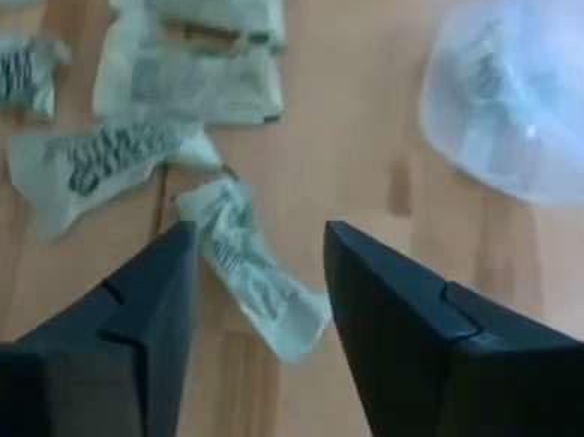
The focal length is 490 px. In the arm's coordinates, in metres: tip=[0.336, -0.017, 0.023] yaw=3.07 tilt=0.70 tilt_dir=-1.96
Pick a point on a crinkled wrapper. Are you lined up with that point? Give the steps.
Crinkled wrapper: pixel (248, 257)
Going straight down, the gripper lands at: (239, 259)
Error right in the image ≈ 0.003 m
Error up in the image ≈ 0.001 m
Image right, in the arm's axes = (cos(yaw), sin(yaw)) = (cos(3.07), sin(3.07)) = (-0.997, 0.072)
Image up, in the arm's axes = (-sin(yaw), cos(yaw)) = (-0.072, -0.997)
Move = error right × image right + error up × image up = 0.003 × (-0.997, 0.072) + 0.001 × (-0.072, -0.997) = (-0.003, -0.001) m
Target = tip + move = (0.336, -0.017) + (-0.003, -0.001) = (0.333, -0.018) m
Distance to move = √((-0.003)² + (-0.001)²) = 0.003 m
Lined up (within 0.02 m)? 0.003 < 0.02, so yes
